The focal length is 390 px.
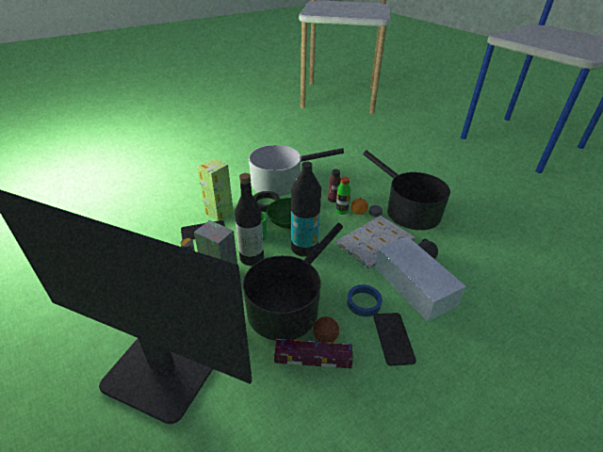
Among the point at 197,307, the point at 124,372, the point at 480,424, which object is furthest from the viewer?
the point at 124,372

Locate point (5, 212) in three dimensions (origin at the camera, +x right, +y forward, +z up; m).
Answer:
(-0.550, 0.731, 0.025)

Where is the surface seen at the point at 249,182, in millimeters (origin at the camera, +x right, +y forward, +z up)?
(-140, 1056, 117)

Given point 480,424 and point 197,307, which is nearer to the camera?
point 197,307

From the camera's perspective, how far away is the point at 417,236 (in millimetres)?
1337

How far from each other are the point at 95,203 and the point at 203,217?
16.51 inches

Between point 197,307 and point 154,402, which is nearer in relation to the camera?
point 197,307

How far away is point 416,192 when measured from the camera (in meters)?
1.49

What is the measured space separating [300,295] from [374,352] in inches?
10.25

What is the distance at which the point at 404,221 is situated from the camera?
4.467 ft

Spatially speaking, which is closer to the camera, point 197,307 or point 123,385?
point 197,307

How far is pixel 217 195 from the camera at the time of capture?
4.348 ft

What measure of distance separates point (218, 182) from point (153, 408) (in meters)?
0.70

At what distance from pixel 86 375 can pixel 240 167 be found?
99.0cm

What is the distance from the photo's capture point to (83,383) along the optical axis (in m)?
0.91

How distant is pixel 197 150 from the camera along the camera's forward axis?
1.78m

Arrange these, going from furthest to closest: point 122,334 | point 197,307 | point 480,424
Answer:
point 122,334
point 480,424
point 197,307

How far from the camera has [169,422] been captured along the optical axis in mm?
836

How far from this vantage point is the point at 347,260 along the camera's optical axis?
1242mm

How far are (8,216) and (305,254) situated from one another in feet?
2.51

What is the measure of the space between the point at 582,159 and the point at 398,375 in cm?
148.4

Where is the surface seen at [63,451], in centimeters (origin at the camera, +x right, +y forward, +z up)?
(-48.1, 79.7, -45.6)

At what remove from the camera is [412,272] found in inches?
43.00
